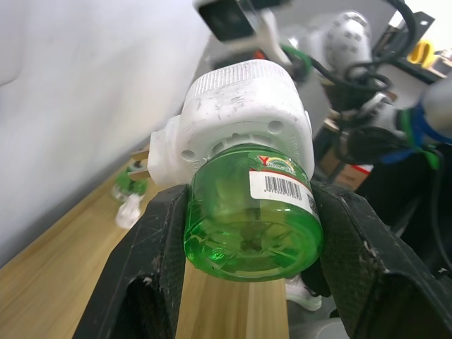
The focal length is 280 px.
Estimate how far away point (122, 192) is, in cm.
35.9
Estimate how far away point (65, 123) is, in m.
0.273
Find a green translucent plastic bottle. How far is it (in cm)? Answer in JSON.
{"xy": [253, 229], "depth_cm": 7.5}
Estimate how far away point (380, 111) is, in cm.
31.2
